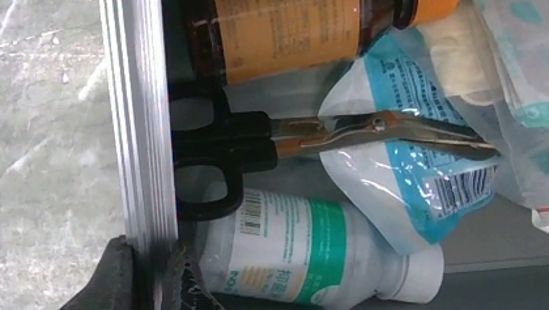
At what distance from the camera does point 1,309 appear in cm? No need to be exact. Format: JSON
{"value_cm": 25}

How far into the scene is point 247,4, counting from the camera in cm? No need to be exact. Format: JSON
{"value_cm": 19}

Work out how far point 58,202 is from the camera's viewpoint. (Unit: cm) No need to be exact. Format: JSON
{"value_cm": 24}

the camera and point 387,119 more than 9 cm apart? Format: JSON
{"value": true}

